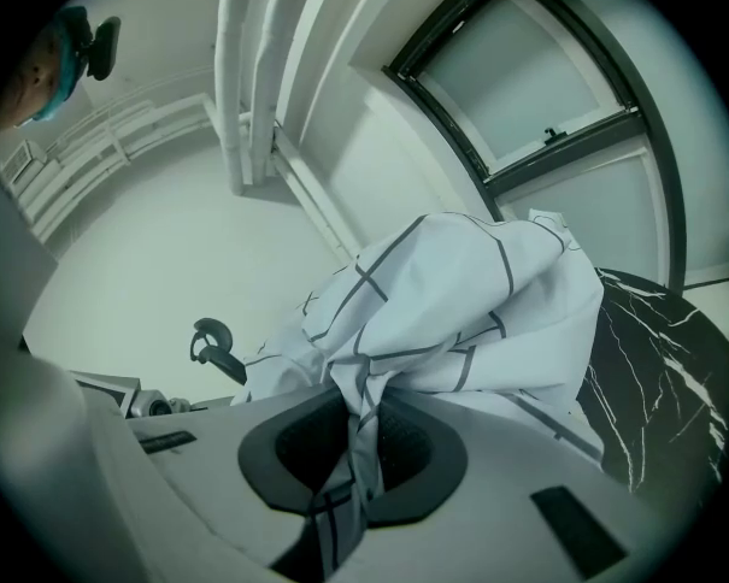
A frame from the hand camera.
Say the depth of the surface at (205, 207). Measure in cm. Roughly is fine.
Around 105 cm.
Work out whether the surface at (316, 270) or the surface at (501, 183) is the more distant one.
The surface at (316, 270).
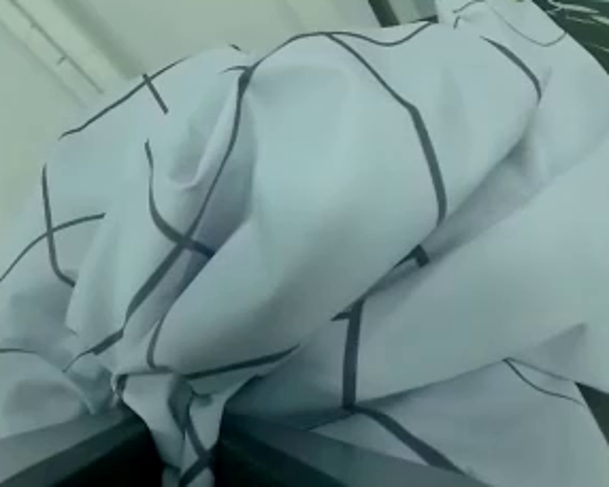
Say the depth of the surface at (73, 77). Measure in cm. Roughly is fine.
Around 80 cm.
Work out whether the surface at (237, 20) or the surface at (15, 113) is the more distant one.
The surface at (15, 113).
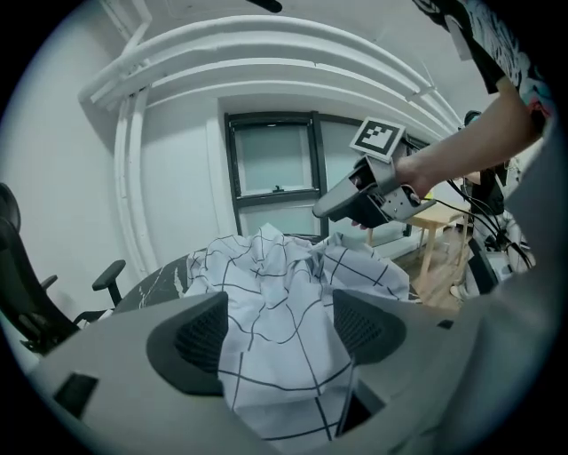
Say the depth of the surface at (398, 236). Measure in cm. Roughly is fine.
Around 181 cm.
Work out whether the surface at (186, 227) or the surface at (258, 130) is the more distant one.
The surface at (258, 130).
